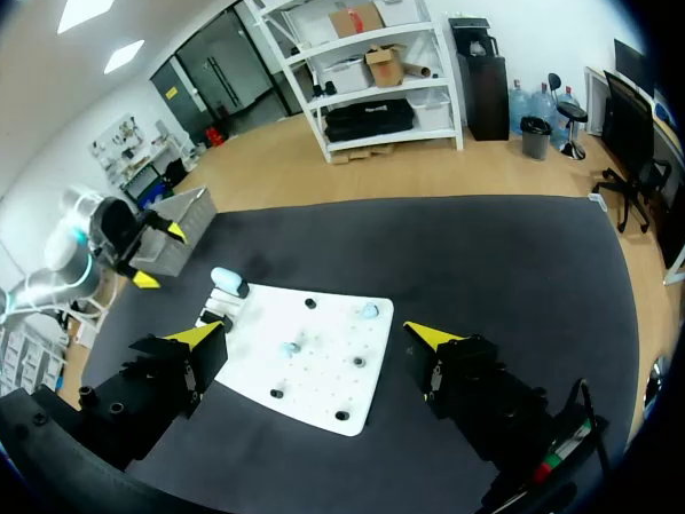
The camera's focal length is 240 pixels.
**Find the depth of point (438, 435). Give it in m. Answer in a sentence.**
The z-distance from the camera to point (438, 435) is 0.173m.

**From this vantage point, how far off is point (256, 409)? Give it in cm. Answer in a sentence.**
The camera is separated from point (256, 409) by 24.1cm.

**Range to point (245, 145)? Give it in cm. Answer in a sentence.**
The distance between the lens and point (245, 145) is 320.1cm.

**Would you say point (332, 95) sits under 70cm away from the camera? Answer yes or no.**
No.

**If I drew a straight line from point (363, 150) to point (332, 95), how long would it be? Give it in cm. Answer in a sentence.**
Measured point to point, point (363, 150) and point (332, 95) are 54.5cm apart.

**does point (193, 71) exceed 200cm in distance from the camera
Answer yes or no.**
Yes.

